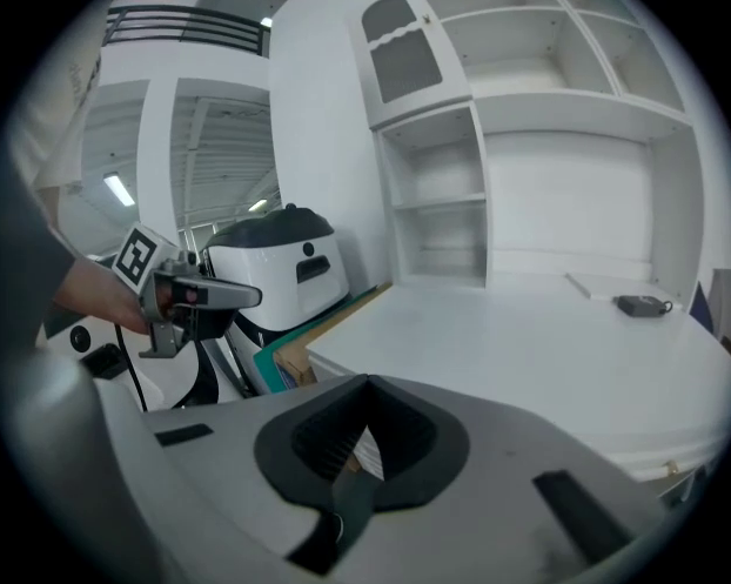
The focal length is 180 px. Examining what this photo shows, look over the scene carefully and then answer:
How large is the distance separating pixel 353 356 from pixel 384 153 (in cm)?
55.5

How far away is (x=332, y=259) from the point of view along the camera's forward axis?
2.468 ft

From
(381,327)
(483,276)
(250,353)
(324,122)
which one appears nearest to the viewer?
(381,327)

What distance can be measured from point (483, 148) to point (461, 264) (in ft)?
1.422

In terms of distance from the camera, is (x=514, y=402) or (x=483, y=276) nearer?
(x=514, y=402)

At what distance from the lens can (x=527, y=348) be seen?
0.223 meters

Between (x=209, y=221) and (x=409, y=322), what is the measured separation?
6.627 m

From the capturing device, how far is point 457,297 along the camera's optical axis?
0.429m

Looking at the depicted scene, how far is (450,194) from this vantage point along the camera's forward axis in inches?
23.05

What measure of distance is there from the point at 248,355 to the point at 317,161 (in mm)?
1091

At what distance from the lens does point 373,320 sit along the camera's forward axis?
0.402m

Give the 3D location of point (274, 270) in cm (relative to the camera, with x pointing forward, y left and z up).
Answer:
(54.6, 30.1, 6.9)

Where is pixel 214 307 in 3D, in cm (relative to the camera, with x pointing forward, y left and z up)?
(17.5, 18.0, -2.0)

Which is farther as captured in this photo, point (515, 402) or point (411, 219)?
point (411, 219)

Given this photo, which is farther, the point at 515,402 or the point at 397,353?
the point at 397,353

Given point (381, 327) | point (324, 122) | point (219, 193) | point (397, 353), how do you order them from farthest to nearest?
point (219, 193)
point (324, 122)
point (381, 327)
point (397, 353)

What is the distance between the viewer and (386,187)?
48.8 centimetres

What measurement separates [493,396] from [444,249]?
608 millimetres

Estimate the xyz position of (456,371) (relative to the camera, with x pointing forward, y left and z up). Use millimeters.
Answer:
(224, -128, -114)

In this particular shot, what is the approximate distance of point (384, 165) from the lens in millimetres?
462

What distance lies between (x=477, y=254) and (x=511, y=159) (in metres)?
0.374

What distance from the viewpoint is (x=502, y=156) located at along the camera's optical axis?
0.426 m

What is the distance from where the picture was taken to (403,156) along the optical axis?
537 millimetres
